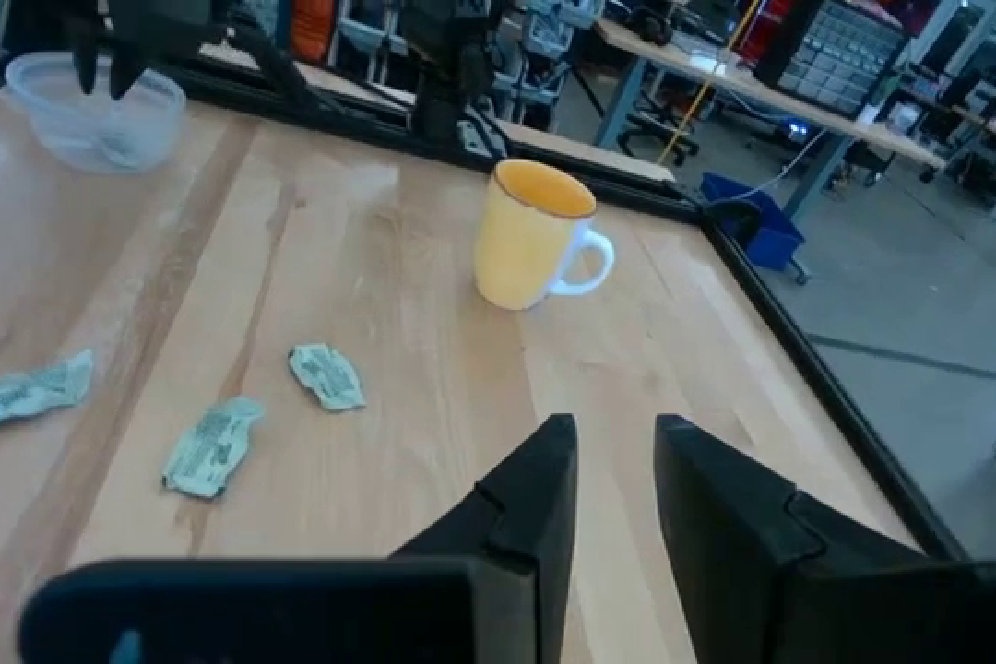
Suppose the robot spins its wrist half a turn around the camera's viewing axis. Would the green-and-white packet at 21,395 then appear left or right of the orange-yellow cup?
right
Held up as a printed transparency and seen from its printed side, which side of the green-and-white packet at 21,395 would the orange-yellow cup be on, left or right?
right
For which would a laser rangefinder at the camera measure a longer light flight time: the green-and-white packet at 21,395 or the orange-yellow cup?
the orange-yellow cup
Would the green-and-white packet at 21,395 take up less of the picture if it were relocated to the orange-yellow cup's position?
yes
